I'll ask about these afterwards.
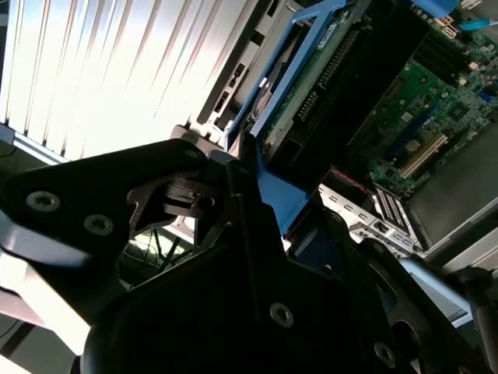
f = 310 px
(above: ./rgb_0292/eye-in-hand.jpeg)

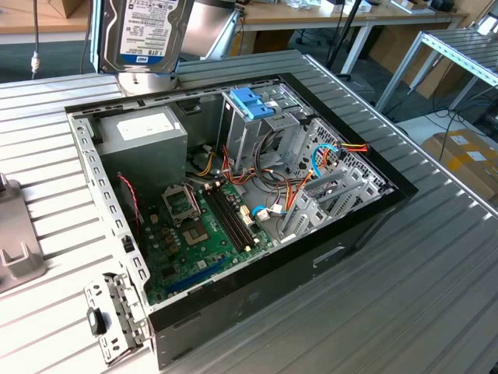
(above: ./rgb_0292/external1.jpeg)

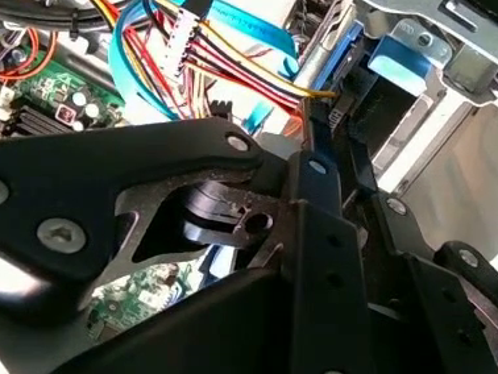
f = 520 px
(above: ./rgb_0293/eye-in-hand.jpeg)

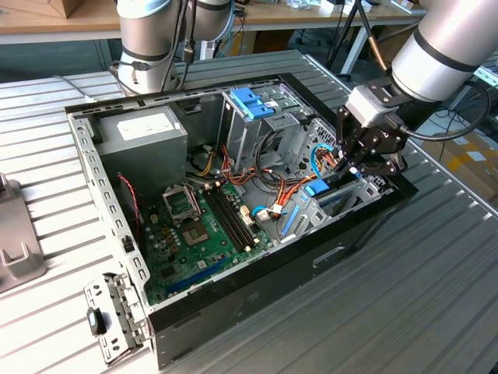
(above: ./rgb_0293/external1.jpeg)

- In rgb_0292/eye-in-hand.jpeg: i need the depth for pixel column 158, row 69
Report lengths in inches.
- 19.9 in
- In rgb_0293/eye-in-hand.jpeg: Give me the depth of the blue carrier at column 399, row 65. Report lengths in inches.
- 5.3 in
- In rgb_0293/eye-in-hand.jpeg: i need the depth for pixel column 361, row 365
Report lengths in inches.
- 2.8 in
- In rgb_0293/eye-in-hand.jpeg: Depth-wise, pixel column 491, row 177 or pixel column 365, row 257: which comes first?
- Pixel column 365, row 257
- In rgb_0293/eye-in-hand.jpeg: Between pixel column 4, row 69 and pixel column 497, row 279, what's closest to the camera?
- Pixel column 497, row 279
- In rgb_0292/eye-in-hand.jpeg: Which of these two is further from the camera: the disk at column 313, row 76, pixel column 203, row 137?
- Pixel column 203, row 137
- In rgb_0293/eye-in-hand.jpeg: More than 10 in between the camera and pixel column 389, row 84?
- No
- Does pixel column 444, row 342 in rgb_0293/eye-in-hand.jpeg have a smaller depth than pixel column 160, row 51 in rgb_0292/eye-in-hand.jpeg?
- Yes
